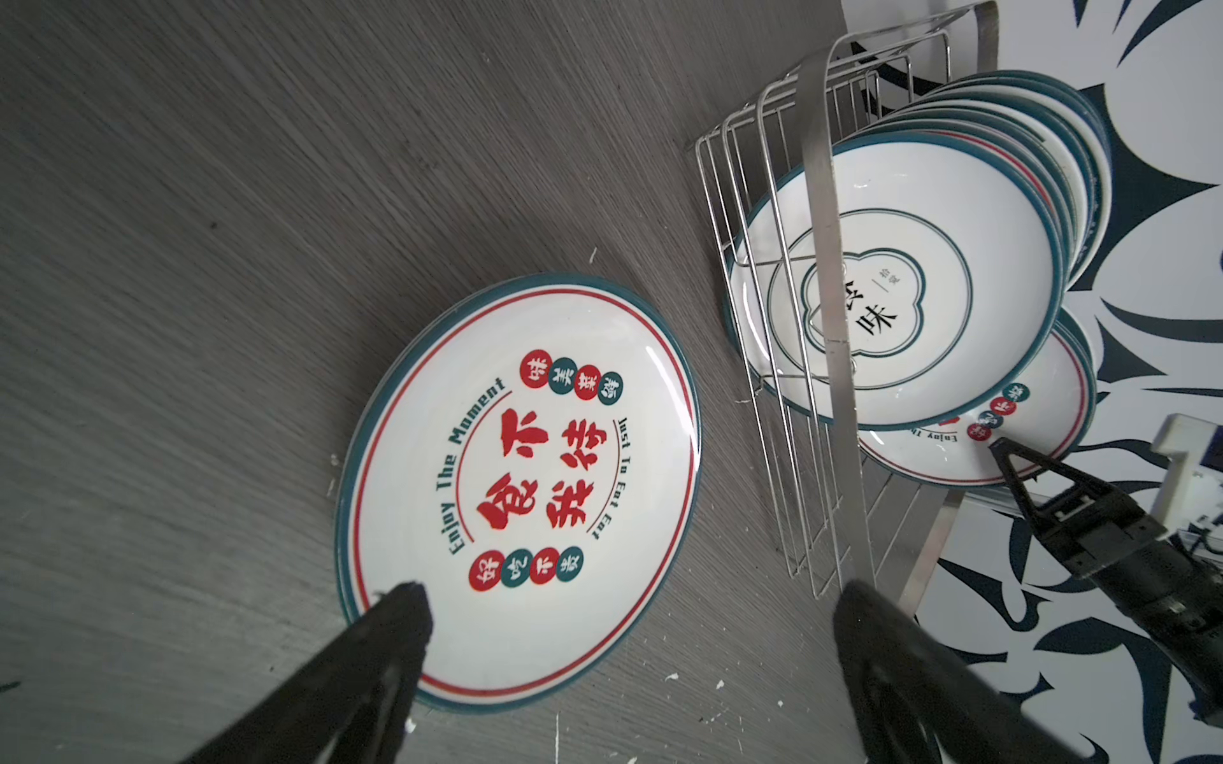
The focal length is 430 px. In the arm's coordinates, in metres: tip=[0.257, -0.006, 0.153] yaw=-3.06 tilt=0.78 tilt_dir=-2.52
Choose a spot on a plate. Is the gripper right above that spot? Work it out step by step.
Plate: pixel (524, 463)
Where the gripper would land: (445, 471)
Gap right in the picture ~ 0.039 m
Gap up in the picture ~ -0.004 m
Picture right, in the arm's axes = (cos(yaw), sin(yaw)) = (cos(-3.06), sin(-3.06)) = (-0.997, -0.082)
Picture up, in the arm's axes = (-sin(yaw), cos(yaw)) = (0.082, -0.997)
Move = gap right * picture right + gap up * picture up = 0.039 * (-0.997, -0.082) + (-0.004) * (0.082, -0.997) = (-0.039, 0.001) m
New position = tip + move = (0.257, -0.006) + (-0.039, 0.001) = (0.218, -0.005) m
Length of the move = sqrt((-0.039)**2 + 0.001**2) = 0.039 m
Lined up (within 0.02 m)? 0.039 >= 0.02, so no
